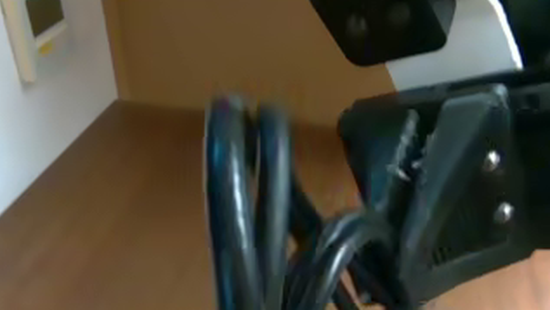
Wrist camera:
Okay, how far behind the surface at column 543, row 109 does the surface at column 21, row 255 sit, in cm? 45.5 cm
From where this photo was taken, how far away is the surface at column 497, row 309, in cm? 60.3 cm
Distance from camera to the surface at column 493, row 179: does it exceed 40 cm? Return a boolean. False
Find the distance between the surface at column 314, row 61 and the camera. (in cm) 89.3 cm
the depth at the surface at column 202, row 108, in cm? 98.6 cm
